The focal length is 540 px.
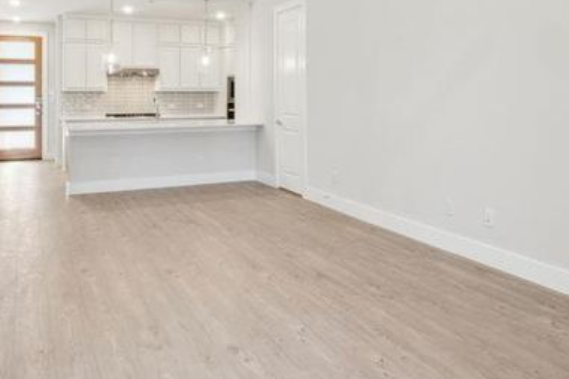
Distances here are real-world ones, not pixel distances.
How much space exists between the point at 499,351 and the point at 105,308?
2.06 meters

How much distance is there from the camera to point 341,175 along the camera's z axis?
5544 millimetres

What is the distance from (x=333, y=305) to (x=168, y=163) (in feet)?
14.0

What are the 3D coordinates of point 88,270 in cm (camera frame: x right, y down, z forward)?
(-135, 52, 379)

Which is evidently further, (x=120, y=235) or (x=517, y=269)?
(x=120, y=235)

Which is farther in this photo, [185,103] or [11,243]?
[185,103]

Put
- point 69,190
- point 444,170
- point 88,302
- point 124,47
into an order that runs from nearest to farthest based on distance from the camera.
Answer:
point 88,302 → point 444,170 → point 69,190 → point 124,47

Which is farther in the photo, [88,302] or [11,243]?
[11,243]

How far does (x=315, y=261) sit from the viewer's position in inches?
158

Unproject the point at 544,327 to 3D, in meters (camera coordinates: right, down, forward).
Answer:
(1.32, 0.67, 2.97)

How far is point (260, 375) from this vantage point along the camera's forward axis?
246cm

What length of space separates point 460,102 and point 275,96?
319 cm

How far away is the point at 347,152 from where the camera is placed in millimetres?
5397

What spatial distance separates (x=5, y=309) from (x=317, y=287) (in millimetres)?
1808

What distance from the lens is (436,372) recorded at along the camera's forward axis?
2.51 metres

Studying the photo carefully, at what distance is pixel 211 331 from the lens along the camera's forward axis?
9.40 ft

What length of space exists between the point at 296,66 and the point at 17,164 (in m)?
5.72

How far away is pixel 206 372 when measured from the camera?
2.48 metres

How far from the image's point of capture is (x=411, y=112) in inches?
176

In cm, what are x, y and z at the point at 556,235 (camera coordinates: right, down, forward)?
(163, 24, 341)

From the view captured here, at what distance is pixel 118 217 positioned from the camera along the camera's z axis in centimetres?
533

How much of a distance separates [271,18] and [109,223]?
11.0ft

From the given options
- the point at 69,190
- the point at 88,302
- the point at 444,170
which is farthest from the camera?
the point at 69,190
